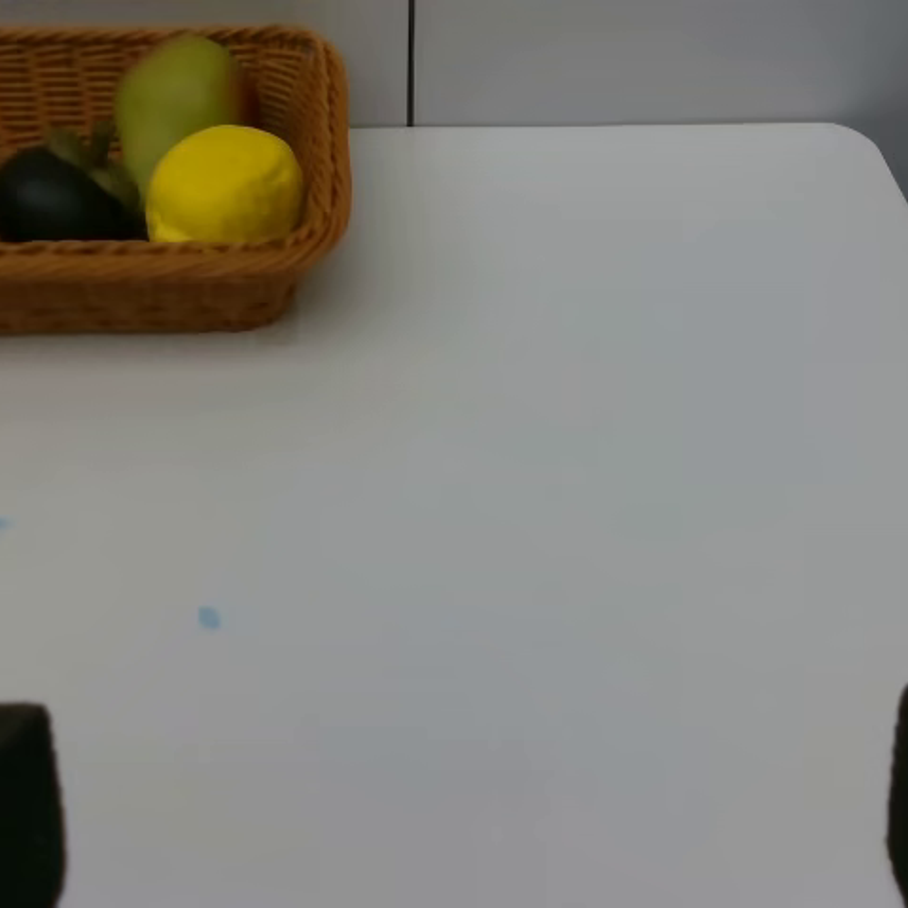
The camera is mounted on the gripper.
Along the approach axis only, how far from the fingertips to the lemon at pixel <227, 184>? About 41.7cm
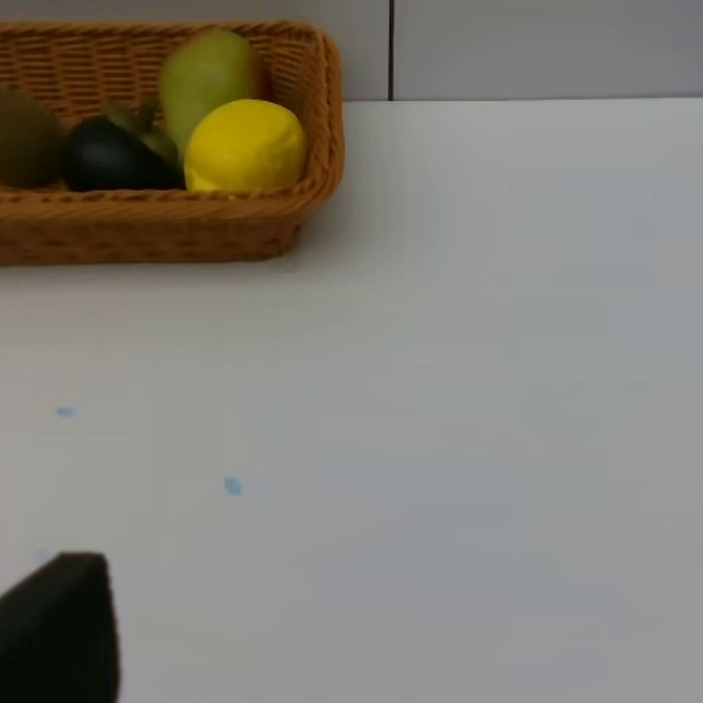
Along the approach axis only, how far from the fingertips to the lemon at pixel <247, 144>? About 41.7cm
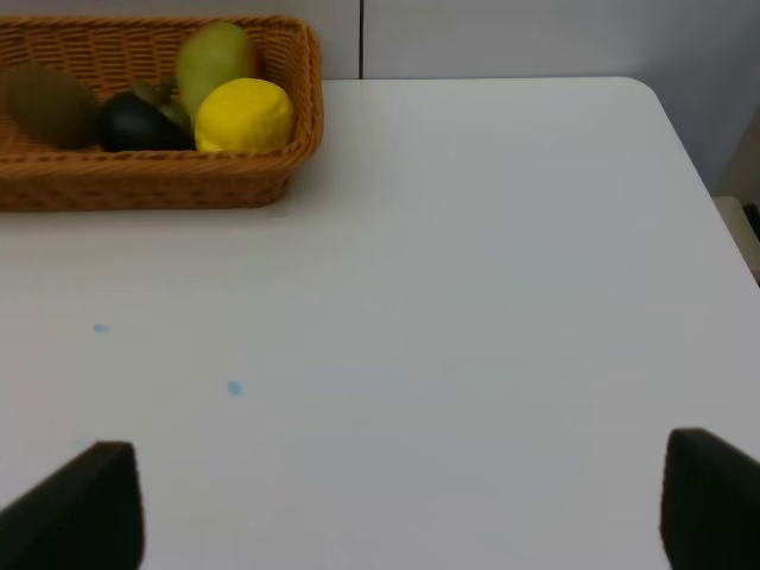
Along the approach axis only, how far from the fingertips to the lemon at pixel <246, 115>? About 41.7cm
